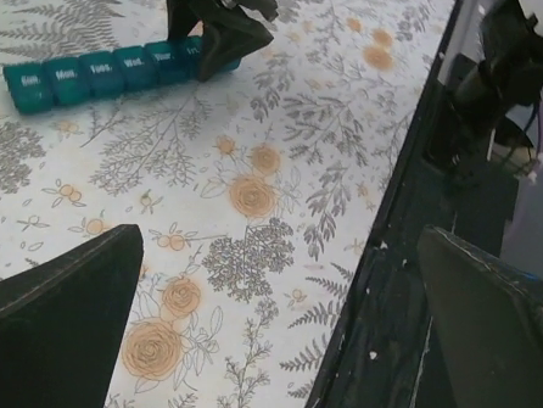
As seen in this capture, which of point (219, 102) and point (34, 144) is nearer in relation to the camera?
point (34, 144)

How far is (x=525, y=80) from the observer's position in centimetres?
44.8

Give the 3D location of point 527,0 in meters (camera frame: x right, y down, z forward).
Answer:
(0.236, -0.187, 0.420)

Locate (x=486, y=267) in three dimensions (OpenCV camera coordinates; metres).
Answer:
(0.047, 0.014, 0.104)

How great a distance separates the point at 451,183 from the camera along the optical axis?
1.612 ft

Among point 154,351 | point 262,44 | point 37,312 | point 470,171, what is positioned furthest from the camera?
point 470,171

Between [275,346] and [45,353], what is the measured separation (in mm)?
277

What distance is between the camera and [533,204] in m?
0.518

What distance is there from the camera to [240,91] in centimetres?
46.1

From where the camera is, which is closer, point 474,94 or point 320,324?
point 320,324

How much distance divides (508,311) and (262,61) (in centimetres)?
43.7

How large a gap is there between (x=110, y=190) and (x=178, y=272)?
3.29 inches

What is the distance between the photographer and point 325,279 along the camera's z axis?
39.4cm

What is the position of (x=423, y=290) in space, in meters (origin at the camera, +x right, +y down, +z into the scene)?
(0.134, 0.076, 0.421)

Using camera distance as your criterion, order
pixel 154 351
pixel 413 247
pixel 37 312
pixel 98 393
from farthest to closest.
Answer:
pixel 413 247
pixel 154 351
pixel 98 393
pixel 37 312

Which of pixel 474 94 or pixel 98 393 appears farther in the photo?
pixel 474 94

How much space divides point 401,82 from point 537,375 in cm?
50.4

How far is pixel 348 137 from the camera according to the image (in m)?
0.478

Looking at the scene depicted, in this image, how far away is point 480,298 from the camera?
0.104 metres

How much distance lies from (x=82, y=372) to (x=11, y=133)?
0.317 metres

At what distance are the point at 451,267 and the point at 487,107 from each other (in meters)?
0.445

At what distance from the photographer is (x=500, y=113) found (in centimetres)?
50.9

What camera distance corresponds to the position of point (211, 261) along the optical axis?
0.371 meters
